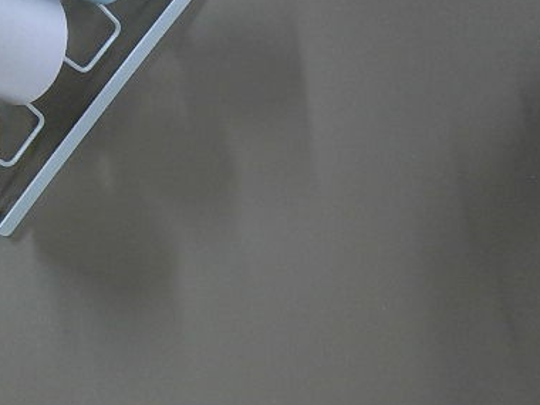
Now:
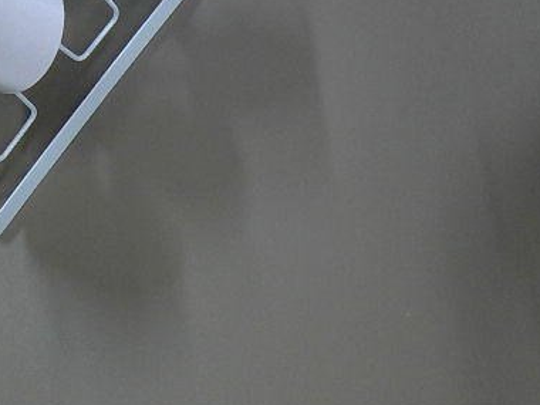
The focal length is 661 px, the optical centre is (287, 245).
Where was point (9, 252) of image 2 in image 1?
[18, 250]
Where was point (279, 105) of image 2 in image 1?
[268, 113]
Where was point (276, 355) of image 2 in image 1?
[263, 346]
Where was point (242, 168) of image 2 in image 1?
[233, 172]
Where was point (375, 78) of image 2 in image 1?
[358, 88]
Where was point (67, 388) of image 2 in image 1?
[71, 376]
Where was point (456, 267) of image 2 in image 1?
[430, 264]
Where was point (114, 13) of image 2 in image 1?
[116, 28]
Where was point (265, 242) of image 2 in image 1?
[254, 241]
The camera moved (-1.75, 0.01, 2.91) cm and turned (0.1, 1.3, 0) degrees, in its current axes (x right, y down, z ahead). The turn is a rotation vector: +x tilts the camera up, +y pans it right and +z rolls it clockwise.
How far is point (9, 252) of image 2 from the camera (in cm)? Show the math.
Match in image 1: (18, 250)
Lens distortion: small
Without the rotation = (18, 250) rotated by (-0.1, -1.3, 0) degrees = (0, 251)
Disparity in x = 0 - 9 = -9 px, too small to triangulate
Estimated depth ≈ 43.2 cm
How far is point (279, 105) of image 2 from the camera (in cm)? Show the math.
Match in image 1: (268, 113)
Lens distortion: small
Without the rotation = (268, 113) rotated by (-0.1, -1.3, 0) degrees = (253, 114)
Disparity in x = 253 - 279 = -26 px
Pixels from centre = 253 - 287 = -34 px
Depth = (focal length * move right - pixels from centre * move ahead) / disparity = (661 * (-1.75) - (-34) * 2.91) / (-26) = (-1156.75 - (-98.94)) / (-26) = -1057.81 / (-26) = 40.7 cm
